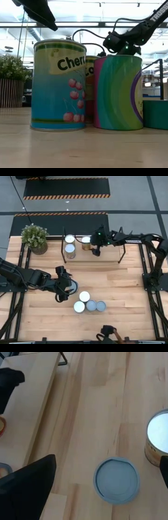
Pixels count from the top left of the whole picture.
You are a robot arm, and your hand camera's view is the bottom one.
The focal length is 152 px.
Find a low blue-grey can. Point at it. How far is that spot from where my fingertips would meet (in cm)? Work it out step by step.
Where the fingertips would meet: pixel (111, 464), depth: about 11.0 cm
Low blue-grey can: pixel (116, 480), depth: about 21.6 cm
Forward = object depth - fingertip depth = 21.6 - 11.0 = 10.6 cm
Right of the fingertips: about 1.7 cm
Down from the fingertips: about 4.3 cm
Total distance = sqrt(forward^2 + right^2 + down^2) = sqrt(10.6^2 + 1.7^2 + 4.3^2) = 11.6 cm
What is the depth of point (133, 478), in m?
0.211
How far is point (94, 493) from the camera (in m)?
0.295
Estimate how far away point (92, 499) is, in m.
0.291
